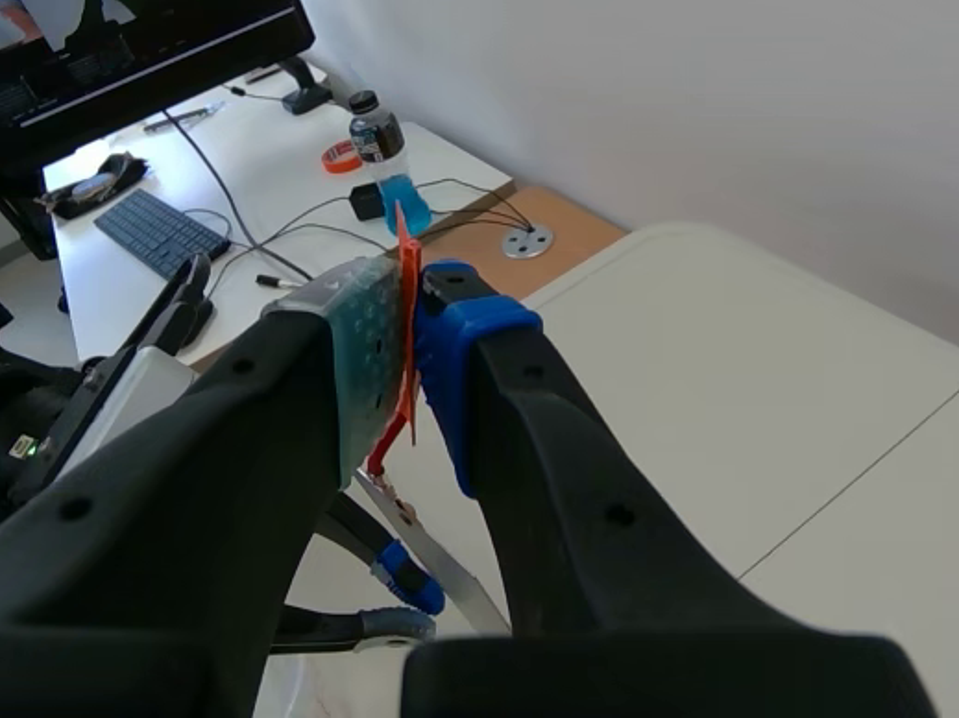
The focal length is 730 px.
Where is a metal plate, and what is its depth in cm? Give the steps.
Location: (520, 246)
Edge pixels: (503, 240), (553, 240)
Size in the image = 553 − 503 = 50 px
Real size ≈ 7.1 cm
Distance = focal length × real size / size in the image = 730 × 7.1 / 50 = 103.7 cm
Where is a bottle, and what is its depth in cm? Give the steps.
Location: (377, 135)
Edge pixels: (359, 92), (415, 232)
Size in the image = √((415 − 359)² + (232 − 92)²) = 151 px
Real size ≈ 22.3 cm
Distance = focal length × real size / size in the image = 730 × 22.3 / 151 = 107.8 cm
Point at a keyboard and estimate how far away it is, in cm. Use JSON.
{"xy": [143, 224], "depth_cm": 133.4}
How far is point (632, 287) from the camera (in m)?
0.565
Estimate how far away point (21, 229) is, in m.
2.337
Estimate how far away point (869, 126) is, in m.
0.582
